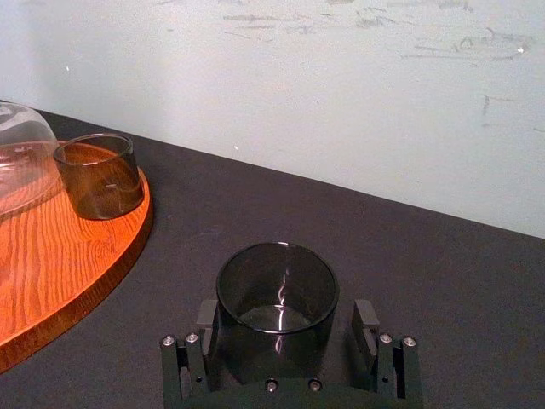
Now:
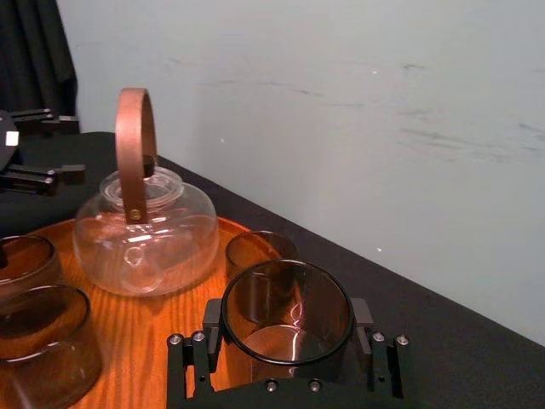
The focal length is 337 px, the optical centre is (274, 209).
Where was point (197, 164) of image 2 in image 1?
[48, 102]
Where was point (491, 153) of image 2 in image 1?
[296, 25]
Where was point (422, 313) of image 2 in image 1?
[268, 187]
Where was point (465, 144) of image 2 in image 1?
[275, 20]
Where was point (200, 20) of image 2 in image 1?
out of view
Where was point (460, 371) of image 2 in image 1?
[293, 220]
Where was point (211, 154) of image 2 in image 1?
[58, 86]
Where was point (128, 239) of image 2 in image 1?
out of view
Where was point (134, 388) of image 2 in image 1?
out of view
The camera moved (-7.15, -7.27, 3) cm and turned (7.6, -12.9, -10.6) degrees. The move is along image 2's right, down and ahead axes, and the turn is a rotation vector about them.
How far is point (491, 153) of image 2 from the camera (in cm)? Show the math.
Match in image 1: (296, 25)
Lens distortion: small
Corrected for the turn = (296, 25) rotated by (-7.6, 12.9, 10.6) degrees = (400, 86)
Disparity in x = 400 − 491 = -91 px
Pixels from centre = 400 − 274 = 126 px
Depth = (focal length × move right − pixels from centre × move ahead) ÷ disparity = (337 × (-7.15) − 126 × 3) ÷ (-91) = (-2409.55 − 378) ÷ (-91) = -2787.55 ÷ (-91) = 30.6 cm
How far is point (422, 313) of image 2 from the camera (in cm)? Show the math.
Match in image 1: (268, 187)
Lens distortion: small
Corrected for the turn = (268, 187) rotated by (-7.6, 12.9, 10.6) degrees = (345, 238)
Disparity in x = 345 − 422 = -77 px
Pixels from centre = 345 − 274 = 71 px
Depth = (focal length × move right − pixels from centre × move ahead) ÷ disparity = (337 × (-7.15) − 71 × 3) ÷ (-77) = (-2409.55 − 213) ÷ (-77) = -2622.55 ÷ (-77) = 34.1 cm
